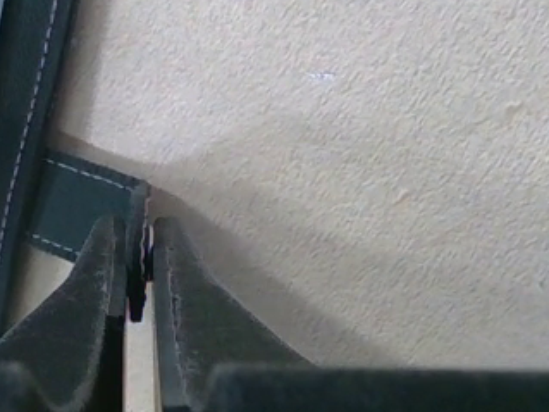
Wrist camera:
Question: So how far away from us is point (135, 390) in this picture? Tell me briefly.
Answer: That's 10.3 centimeters.

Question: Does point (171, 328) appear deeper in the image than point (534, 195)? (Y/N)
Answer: N

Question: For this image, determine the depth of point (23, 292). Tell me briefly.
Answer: About 17.0 centimeters from the camera.

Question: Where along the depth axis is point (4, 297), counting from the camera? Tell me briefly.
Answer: Close to 16.3 centimeters.

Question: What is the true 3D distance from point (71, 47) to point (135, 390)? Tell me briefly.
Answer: Approximately 8.2 centimeters.

